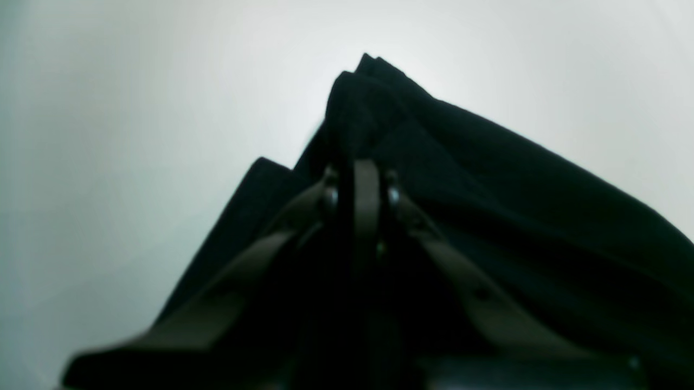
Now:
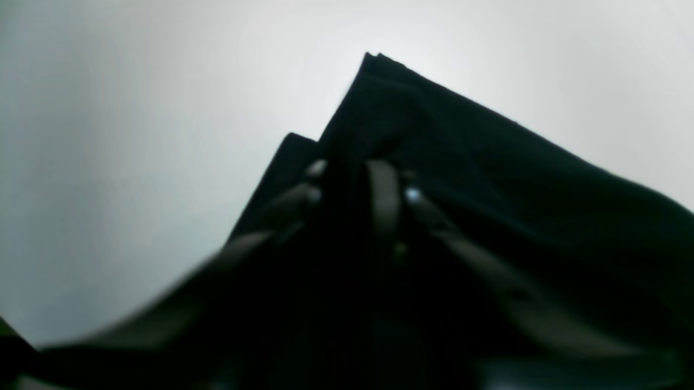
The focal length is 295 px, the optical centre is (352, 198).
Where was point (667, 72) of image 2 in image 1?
[662, 103]
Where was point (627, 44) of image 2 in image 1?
[622, 70]
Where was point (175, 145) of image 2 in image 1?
[105, 166]
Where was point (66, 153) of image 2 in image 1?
out of view
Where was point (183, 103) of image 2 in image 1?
[118, 114]
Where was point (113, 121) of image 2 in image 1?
[28, 133]
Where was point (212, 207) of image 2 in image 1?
[145, 243]
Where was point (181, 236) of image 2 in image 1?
[104, 279]
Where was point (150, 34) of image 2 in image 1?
[84, 28]
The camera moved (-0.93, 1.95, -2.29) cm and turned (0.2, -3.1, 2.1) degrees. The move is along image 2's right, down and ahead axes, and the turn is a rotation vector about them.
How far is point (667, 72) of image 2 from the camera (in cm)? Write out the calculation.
Match in image 1: (662, 103)
Lens distortion: too large to triangulate
Estimated depth ~ 21.1 cm
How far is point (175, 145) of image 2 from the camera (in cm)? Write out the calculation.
Match in image 1: (105, 166)
Lens distortion: small
Without the rotation = (105, 166) rotated by (-0.2, 3.1, -2.1) degrees = (130, 177)
Shift in x = 130 - 175 = -45 px
Pixels from centre = 130 - 352 = -222 px
Depth = (focal length * move right - pixels from centre * move ahead) / shift = (295 * (-0.93) - (-222) * (-2.29)) / (-45) = (-274.35 - 508.38) / (-45) = -782.73 / (-45) = 17.4 cm
